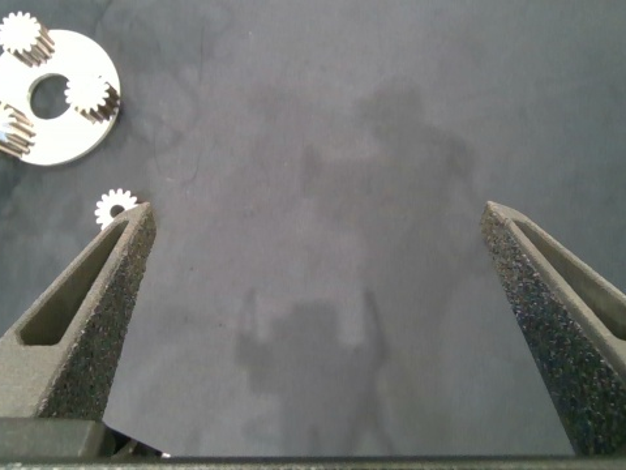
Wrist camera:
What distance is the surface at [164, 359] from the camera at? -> 376mm.
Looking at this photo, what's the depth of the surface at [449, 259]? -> 393mm.
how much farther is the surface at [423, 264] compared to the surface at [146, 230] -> 273mm.
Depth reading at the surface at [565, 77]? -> 415mm.
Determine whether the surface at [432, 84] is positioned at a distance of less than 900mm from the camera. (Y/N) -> Y.
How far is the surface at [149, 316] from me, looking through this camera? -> 381mm.
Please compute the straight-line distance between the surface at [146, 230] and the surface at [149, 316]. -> 292mm.
